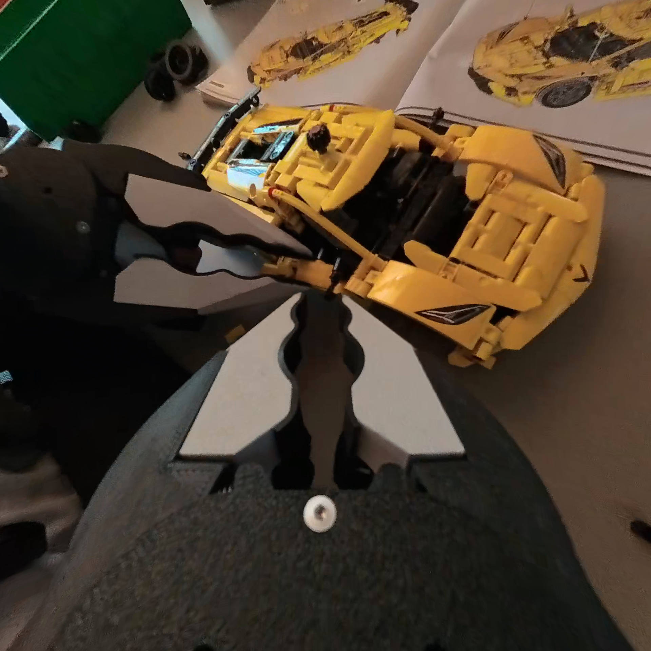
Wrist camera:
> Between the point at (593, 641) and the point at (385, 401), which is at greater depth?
The point at (385, 401)
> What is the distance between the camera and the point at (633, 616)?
Around 111 millimeters
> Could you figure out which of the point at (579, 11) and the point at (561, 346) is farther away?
The point at (579, 11)
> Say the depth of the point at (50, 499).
Around 182 millimeters
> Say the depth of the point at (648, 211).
Around 154 millimeters
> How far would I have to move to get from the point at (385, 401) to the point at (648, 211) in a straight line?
Around 202 millimeters
